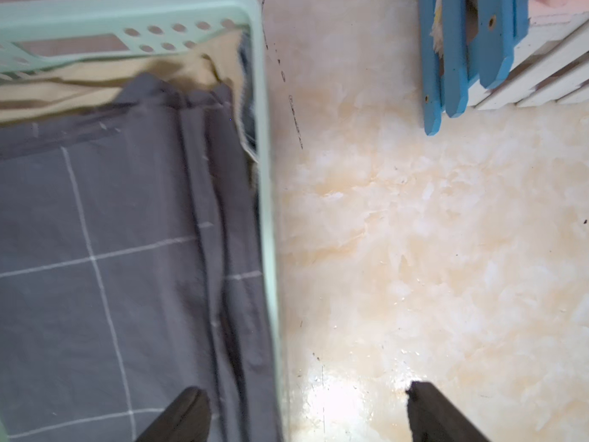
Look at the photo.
Input: Aligning with the cloth seen at 23,205. Lateral correction? Vertical correction? (in centimeters) Leave out the unit. Positive means right and up.
Output: (-15, 4)
Input: how far ahead of the gripper tips is the cloth seen at 23,205 along its axis
(in centimeters) Leave out the unit.
Output: 8
